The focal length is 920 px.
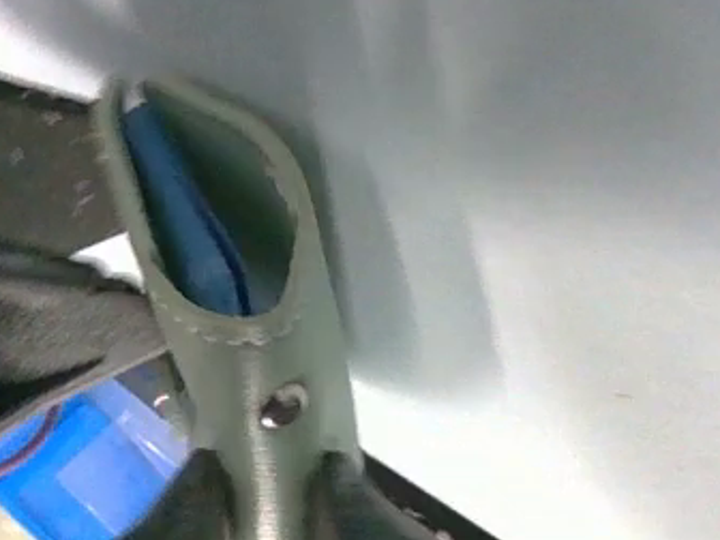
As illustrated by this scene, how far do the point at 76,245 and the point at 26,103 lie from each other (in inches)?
1.24

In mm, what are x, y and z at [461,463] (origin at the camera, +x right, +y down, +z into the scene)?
(22, 43, 206)

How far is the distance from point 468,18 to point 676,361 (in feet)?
0.17

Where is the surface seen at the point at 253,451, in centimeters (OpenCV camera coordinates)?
(-1.5, 2.5, 12.7)

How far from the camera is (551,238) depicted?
11.8 cm

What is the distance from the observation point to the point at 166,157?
5.34 inches

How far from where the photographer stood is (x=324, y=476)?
0.414 ft

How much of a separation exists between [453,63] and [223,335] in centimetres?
4.4

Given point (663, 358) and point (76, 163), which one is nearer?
point (663, 358)

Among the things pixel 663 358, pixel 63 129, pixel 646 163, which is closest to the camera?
pixel 646 163

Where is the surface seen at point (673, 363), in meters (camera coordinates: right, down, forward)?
(0.039, 0.012, 0.119)

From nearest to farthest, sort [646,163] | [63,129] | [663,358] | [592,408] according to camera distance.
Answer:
[646,163]
[663,358]
[592,408]
[63,129]

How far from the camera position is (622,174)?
0.332ft

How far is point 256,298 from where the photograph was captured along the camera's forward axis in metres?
0.14

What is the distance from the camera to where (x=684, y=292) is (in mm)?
108

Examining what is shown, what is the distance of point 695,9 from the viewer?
8.0 centimetres

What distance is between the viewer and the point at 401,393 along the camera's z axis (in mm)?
199

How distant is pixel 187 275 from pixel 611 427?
0.07m

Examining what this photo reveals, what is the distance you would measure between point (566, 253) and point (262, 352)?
0.04m

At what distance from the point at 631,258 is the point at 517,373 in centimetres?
4.7

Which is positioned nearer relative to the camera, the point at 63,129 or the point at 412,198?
the point at 412,198

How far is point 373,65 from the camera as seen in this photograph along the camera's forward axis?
0.391 feet

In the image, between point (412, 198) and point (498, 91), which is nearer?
point (498, 91)
